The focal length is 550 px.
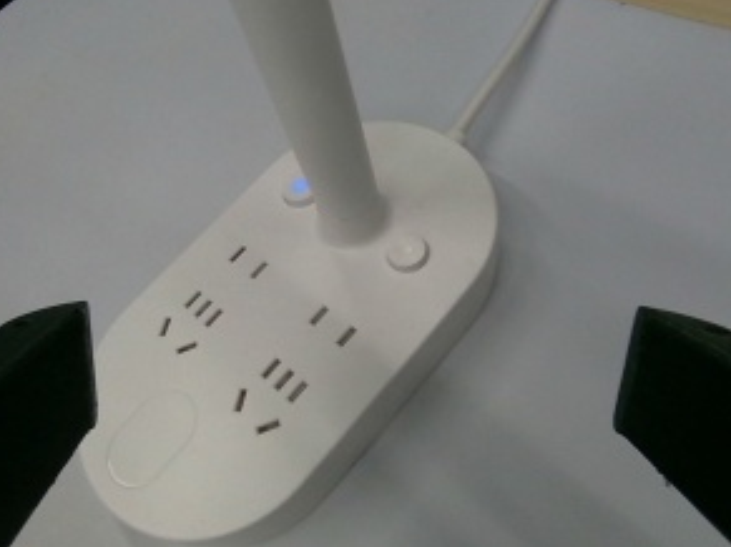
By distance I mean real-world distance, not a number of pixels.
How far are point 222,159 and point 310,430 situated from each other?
0.16 metres

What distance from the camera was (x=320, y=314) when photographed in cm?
18.7

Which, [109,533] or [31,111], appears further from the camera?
[31,111]

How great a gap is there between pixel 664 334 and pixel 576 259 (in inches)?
5.23

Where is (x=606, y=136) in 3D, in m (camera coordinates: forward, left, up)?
(0.238, -0.098, 0.056)

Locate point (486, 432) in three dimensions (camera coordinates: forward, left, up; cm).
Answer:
(19.0, -4.0, -5.4)

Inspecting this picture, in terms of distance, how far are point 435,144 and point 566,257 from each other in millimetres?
65

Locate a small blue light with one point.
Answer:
(302, 184)

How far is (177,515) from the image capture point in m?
0.16

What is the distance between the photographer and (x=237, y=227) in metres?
0.21

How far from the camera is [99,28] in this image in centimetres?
36.1

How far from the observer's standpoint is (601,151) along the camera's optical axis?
0.772ft

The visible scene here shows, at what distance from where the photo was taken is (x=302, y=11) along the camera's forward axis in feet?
0.40

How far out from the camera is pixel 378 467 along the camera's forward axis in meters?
0.19

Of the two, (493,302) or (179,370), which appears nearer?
(179,370)

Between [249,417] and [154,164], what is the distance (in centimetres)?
17.1

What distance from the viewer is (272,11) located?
0.12 metres

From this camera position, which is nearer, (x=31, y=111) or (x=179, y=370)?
(x=179, y=370)
